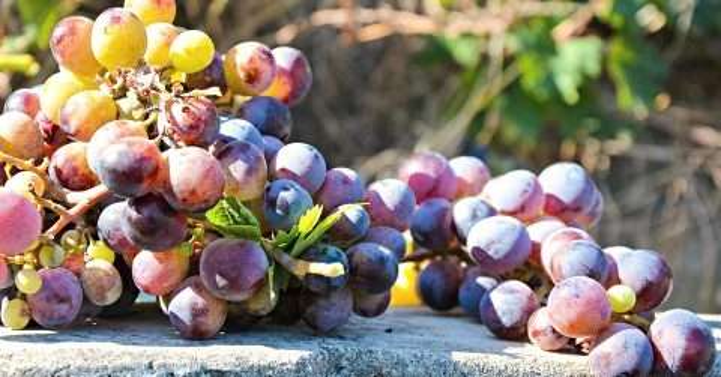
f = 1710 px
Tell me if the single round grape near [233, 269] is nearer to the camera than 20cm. No
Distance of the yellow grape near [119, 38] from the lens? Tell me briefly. About 51.2cm from the camera.
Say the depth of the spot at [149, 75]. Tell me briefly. I'd say 52.0cm.
